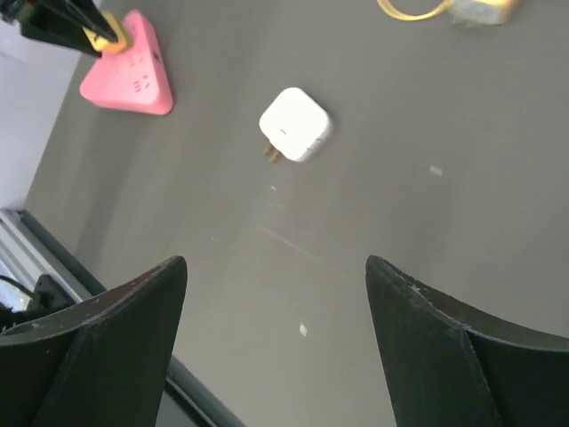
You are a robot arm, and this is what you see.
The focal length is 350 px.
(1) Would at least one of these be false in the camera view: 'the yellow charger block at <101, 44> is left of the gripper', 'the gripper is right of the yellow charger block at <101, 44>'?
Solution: no
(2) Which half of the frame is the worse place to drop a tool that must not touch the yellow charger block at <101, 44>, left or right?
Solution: left
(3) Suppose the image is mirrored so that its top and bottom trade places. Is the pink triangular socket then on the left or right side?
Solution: left
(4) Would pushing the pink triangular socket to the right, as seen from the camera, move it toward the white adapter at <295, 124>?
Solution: yes
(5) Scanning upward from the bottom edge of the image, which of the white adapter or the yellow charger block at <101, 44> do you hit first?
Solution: the white adapter
